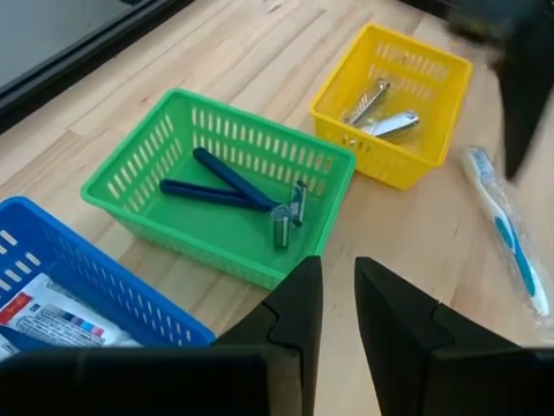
Which is closer to where the photo was taken from, the wrapped toothbrush seen at column 510, row 242 or the point at column 427, row 37?
the wrapped toothbrush seen at column 510, row 242

distance camera the point at column 464, row 336
Round it.
0.06 m

The point at column 431, row 62 is how far from the camera? Round it.
0.36 m

Tell me how far into the scene the point at column 4, row 94 sits, measured from the camera. Round it.
0.33 m

Say the depth of the point at column 178, row 369. Round it.
0.04 m

How far is the point at column 186, row 168 from where the picture was taken? Round it.
0.32 m

Work out how far the point at column 382, row 118 is from the camera's viewpoint. Round it.
0.37 m

I need the actual distance from the point at column 382, row 118 to the wrapped toothbrush seen at column 510, row 242, not the on-screen one. Round it.
0.17 m

